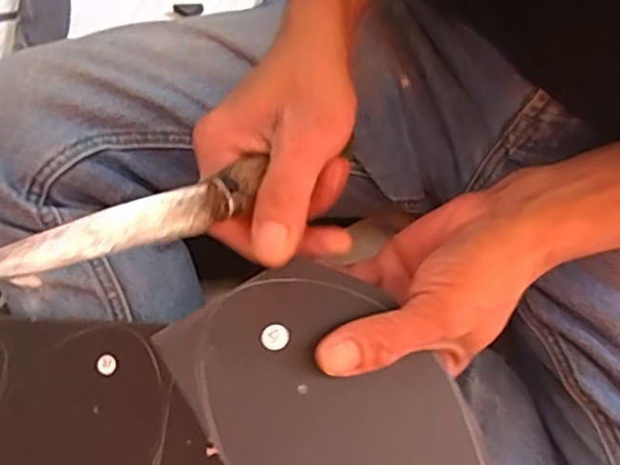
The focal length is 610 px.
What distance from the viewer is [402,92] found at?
1.363 ft

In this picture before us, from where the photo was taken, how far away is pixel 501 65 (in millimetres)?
387

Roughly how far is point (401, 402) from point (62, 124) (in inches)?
10.12

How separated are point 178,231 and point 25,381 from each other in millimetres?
200

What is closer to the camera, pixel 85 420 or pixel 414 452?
pixel 414 452

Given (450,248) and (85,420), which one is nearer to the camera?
(450,248)

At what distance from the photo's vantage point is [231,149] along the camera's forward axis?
10.87 inches

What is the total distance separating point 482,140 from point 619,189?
0.448 feet

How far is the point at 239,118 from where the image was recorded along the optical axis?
0.277m

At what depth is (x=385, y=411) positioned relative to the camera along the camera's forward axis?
0.271 metres

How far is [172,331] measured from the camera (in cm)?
25.6

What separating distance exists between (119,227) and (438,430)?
6.45 inches

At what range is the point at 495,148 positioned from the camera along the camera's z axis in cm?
39.3

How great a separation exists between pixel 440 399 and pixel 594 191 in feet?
0.406

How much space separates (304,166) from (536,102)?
7.36 inches

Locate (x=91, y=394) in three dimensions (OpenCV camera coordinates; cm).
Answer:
(-13.1, 9.7, 37.7)

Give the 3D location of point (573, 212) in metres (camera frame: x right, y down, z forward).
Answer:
(0.125, -0.010, 0.281)

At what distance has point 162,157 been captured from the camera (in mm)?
398

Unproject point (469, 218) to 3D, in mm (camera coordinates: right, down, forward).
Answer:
(78, -7, 290)

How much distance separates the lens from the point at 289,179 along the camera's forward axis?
261 mm
